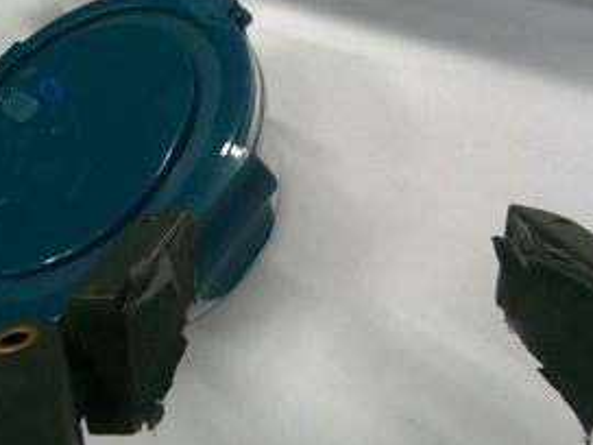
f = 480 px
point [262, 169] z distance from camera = 0.144 m
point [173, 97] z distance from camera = 0.160 m
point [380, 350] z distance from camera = 0.169 m
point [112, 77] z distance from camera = 0.176 m
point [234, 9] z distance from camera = 0.177 m
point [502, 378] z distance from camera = 0.152 m
